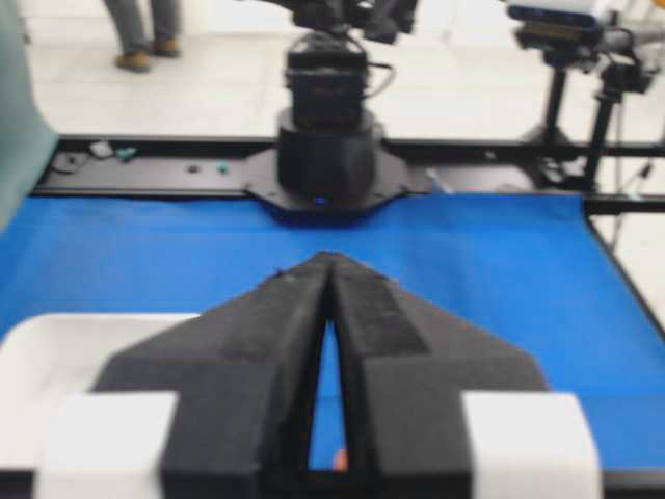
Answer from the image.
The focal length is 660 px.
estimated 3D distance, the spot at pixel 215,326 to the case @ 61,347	48.9 centimeters
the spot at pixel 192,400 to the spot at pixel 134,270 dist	61.3 centimeters
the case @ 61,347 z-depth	54.7 centimeters
